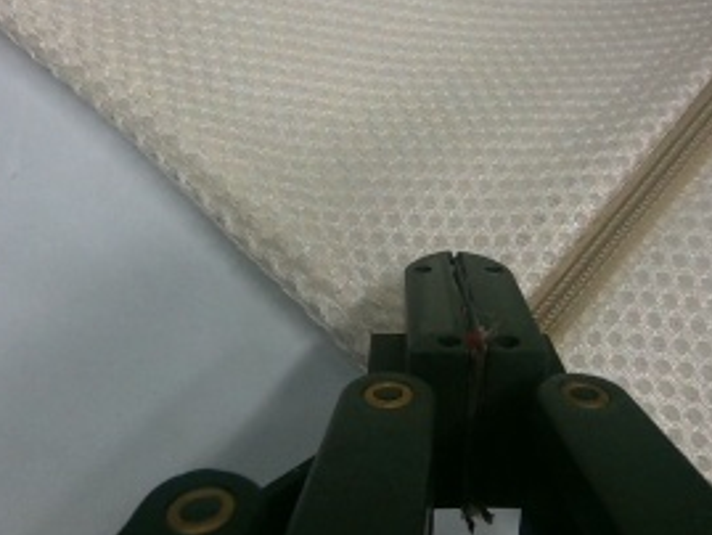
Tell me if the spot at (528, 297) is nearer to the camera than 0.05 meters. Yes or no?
no

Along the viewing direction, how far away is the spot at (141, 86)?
Depth: 0.13 meters.

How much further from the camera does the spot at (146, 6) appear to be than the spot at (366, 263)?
About 0.02 meters.

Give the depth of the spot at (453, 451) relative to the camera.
Looks like 0.07 meters.

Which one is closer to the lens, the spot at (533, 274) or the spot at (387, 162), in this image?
The spot at (533, 274) is closest.

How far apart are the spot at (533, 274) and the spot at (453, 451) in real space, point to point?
Just about 0.04 meters.

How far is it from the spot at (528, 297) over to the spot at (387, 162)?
Estimated: 0.04 meters.

